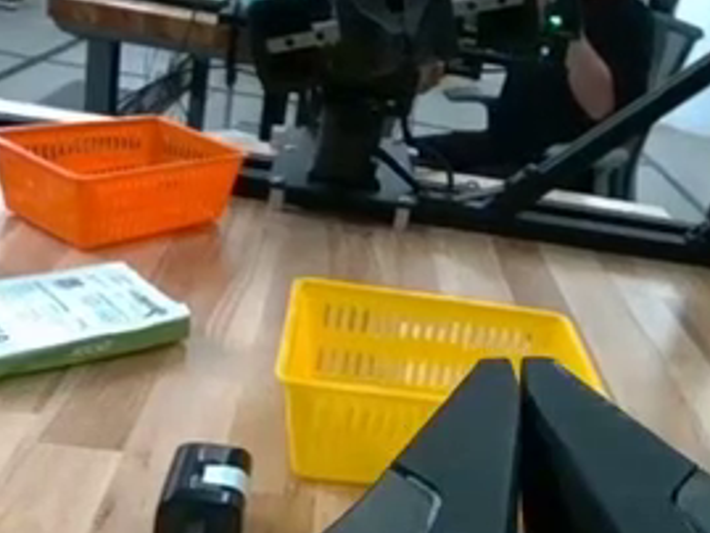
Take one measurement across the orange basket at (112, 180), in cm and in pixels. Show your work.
Physical span ≈ 16.3 cm
Edge pixels: (3, 192), (235, 172)
Apparent span = √((235 - 3)² + (192 - 172)²) = 233 px
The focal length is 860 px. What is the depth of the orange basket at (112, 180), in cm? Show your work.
Distance from the camera = focal length · physical span / apparent span = 860 · 16.3 / 233 = 60.2 cm
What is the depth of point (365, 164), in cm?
77.2
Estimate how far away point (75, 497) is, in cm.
35.9
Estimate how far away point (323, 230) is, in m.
0.723
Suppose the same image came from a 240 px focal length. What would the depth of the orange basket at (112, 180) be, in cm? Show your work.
Distance from the camera = focal length · physical span / apparent span = 240 · 16.3 / 233 = 16.8 cm
